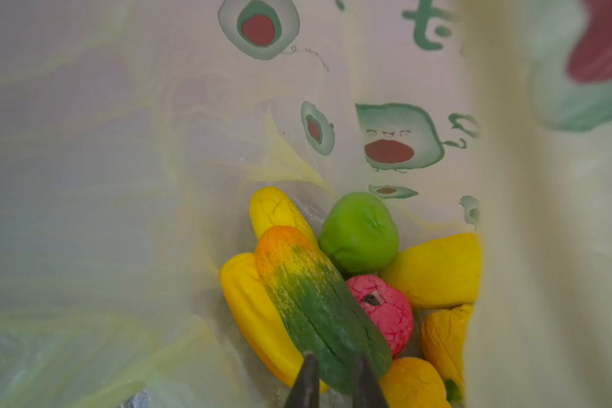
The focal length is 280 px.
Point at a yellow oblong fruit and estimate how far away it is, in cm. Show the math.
Pixel: (443, 328)
Edge pixels: (422, 348), (462, 353)
Apparent size = √((462 − 422)² + (353 − 348)²) = 40 px
Real size ≈ 3.1 cm
Depth = focal length × real size / apparent size = 280 × 3.1 / 40 = 21.7 cm
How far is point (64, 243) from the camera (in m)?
0.264
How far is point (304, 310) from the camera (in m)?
0.178
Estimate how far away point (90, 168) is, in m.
0.323
